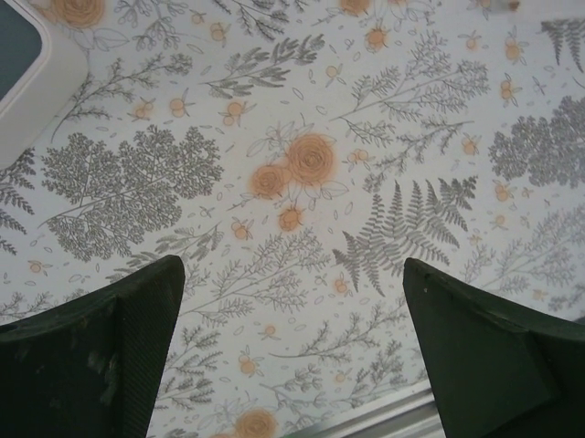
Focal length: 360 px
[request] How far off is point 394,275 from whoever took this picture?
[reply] Around 34.8 centimetres.
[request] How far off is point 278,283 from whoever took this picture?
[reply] Around 33.4 centimetres.
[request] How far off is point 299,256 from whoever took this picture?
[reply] Around 33.2 centimetres.
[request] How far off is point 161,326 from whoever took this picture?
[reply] Around 12.1 centimetres.
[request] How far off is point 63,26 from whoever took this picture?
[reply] Around 27.7 centimetres.
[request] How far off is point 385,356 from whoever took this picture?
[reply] Around 36.1 centimetres.
